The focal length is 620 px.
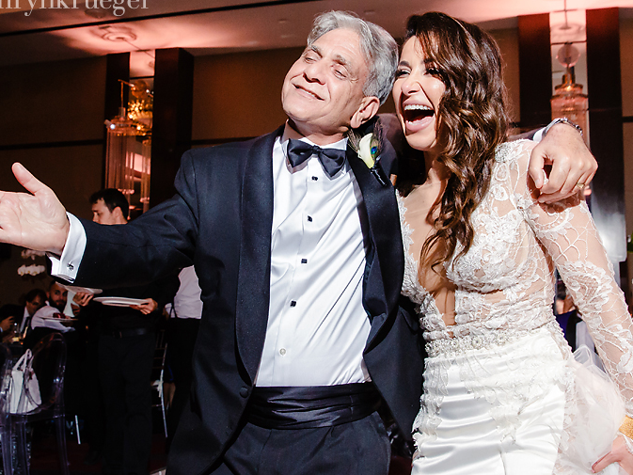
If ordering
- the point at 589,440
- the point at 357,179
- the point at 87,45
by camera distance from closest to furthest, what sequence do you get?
the point at 589,440
the point at 357,179
the point at 87,45

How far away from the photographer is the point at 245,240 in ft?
5.08

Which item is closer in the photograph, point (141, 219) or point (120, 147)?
point (141, 219)

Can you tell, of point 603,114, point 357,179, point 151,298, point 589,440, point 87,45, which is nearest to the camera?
point 589,440

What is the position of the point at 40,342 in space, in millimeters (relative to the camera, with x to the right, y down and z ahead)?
(-1915, 732, 4331)

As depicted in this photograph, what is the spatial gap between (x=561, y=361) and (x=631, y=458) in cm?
26

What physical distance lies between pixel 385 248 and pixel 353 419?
456 millimetres

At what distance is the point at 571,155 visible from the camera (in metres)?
1.43

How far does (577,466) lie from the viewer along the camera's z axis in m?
1.40

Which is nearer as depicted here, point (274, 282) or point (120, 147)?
point (274, 282)

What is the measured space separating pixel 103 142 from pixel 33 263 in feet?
6.35

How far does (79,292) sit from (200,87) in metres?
4.64

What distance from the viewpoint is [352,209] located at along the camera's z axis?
68.9 inches

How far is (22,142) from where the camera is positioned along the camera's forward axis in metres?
9.10

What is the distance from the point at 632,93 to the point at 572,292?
653cm

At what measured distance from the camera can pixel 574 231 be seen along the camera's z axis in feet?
4.87

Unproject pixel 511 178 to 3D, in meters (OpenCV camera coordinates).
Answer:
(0.50, -0.15, 1.60)

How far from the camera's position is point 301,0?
22.1 feet

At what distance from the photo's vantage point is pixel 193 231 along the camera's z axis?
1.58 metres

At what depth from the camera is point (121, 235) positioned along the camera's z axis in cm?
143

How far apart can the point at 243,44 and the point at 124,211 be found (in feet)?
14.2

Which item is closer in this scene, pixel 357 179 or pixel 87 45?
pixel 357 179

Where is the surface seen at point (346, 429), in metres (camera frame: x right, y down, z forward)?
(0.08, 0.50, 1.61)
